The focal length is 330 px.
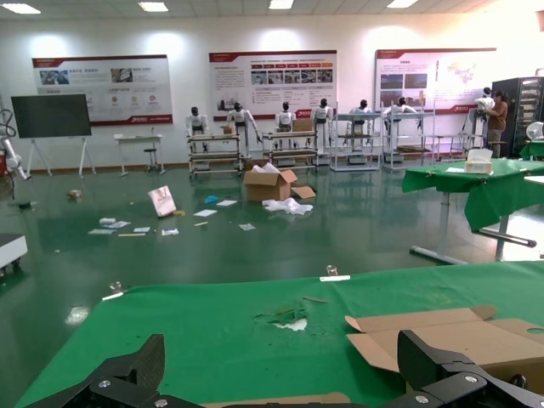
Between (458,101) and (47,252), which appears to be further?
(458,101)

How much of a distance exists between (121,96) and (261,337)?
914.9 cm

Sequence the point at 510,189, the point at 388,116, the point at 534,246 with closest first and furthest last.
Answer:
the point at 510,189
the point at 534,246
the point at 388,116

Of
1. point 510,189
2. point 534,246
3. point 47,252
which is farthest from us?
point 47,252

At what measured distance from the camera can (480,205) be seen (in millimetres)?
2178

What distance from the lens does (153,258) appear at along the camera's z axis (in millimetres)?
2951

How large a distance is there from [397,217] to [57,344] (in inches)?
133.70

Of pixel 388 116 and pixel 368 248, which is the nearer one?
pixel 368 248

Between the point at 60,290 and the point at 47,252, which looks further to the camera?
the point at 47,252

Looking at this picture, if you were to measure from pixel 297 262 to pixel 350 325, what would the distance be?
2149 mm

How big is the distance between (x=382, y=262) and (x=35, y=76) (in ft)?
30.51

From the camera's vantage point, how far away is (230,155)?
7.58 m

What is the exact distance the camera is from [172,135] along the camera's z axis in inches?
343.51

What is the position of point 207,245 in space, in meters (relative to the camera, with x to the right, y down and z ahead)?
(-0.597, 0.412, 3.216)

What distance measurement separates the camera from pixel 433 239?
313.3cm

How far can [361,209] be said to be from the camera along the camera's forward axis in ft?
13.63

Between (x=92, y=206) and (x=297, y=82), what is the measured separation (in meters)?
5.95

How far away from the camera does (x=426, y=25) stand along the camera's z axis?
27.731ft

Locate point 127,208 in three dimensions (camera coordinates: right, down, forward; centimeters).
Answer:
(-196.5, 8.7, 460.6)

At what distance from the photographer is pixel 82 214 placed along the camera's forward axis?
4.40 m

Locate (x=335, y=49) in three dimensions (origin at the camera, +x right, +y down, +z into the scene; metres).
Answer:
(1.684, -3.924, 8.526)

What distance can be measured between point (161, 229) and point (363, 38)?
746.4 centimetres

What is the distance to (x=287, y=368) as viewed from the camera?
1.754 ft
